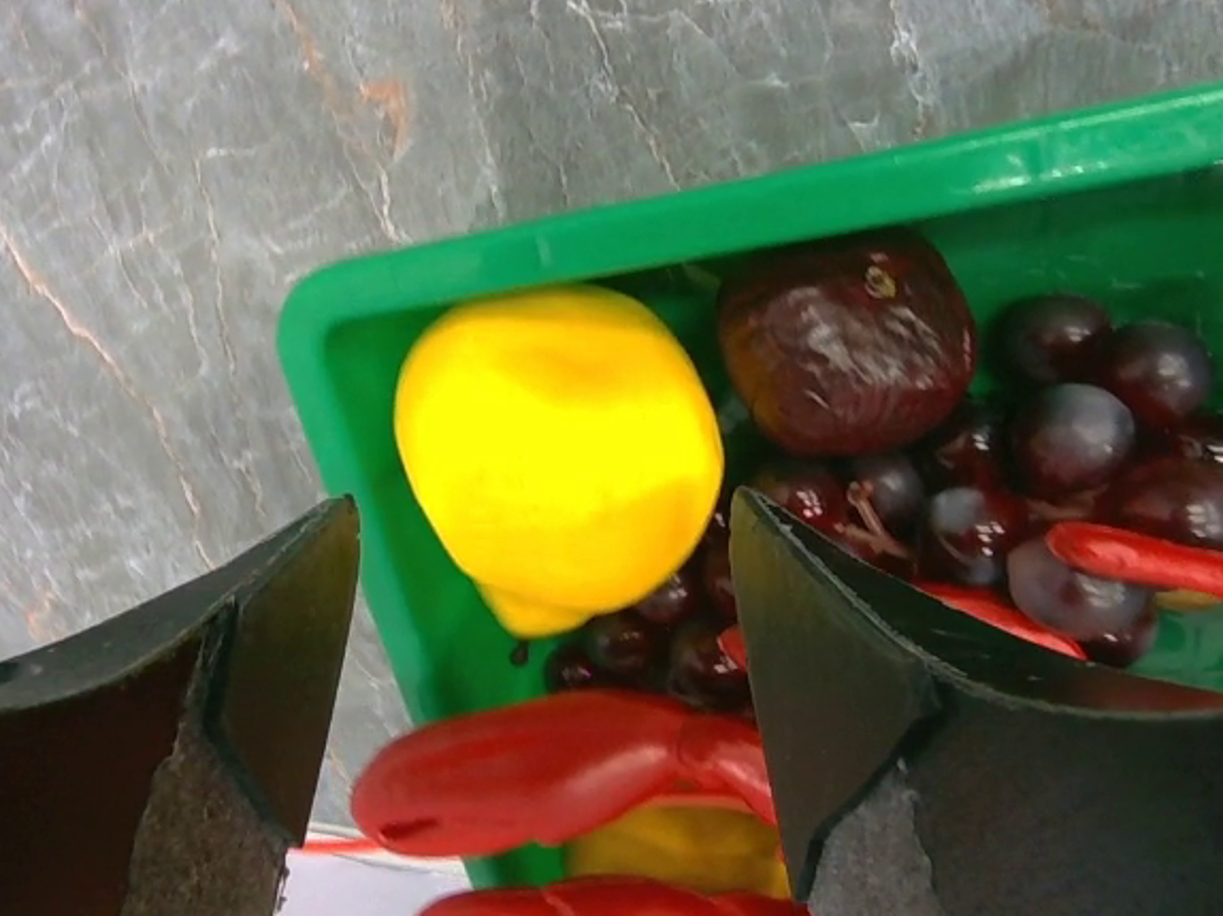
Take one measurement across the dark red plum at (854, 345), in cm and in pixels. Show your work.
True span: about 4.7 cm
Opposite edges: (730, 378), (969, 315)
Span in pixels = sqrt((969 - 730)^2 + (378 - 315)^2) = 247 px
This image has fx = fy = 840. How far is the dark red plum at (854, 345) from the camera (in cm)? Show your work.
Distance from the camera = focal length * true span / span in pixels = 840 * 4.7 / 247 = 16.0 cm
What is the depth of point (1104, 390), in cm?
16.0
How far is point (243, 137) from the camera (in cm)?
22.8
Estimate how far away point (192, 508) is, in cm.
28.3
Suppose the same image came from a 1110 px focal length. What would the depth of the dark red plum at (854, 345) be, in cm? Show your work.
Distance from the camera = focal length * true span / span in pixels = 1110 * 4.7 / 247 = 21.1 cm
